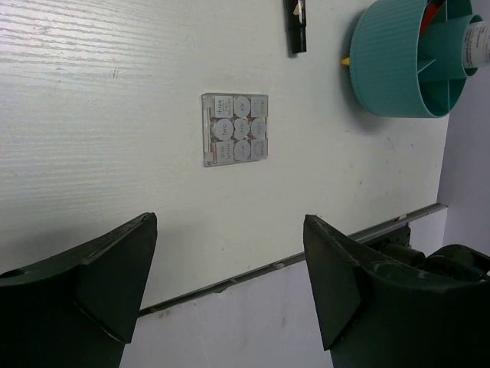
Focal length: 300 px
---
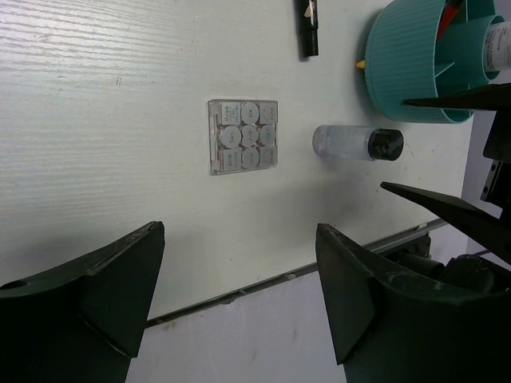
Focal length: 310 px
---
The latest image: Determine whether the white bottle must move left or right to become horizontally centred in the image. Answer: left
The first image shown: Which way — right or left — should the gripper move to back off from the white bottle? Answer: left
